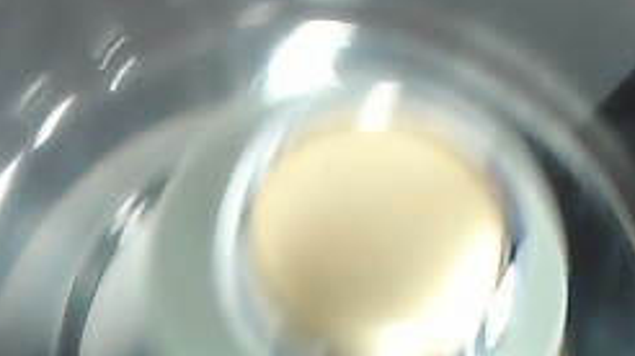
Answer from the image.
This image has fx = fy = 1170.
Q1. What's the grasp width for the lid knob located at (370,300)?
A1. roughly 3.9 centimetres

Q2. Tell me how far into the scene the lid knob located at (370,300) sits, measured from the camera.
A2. roughly 17.1 centimetres

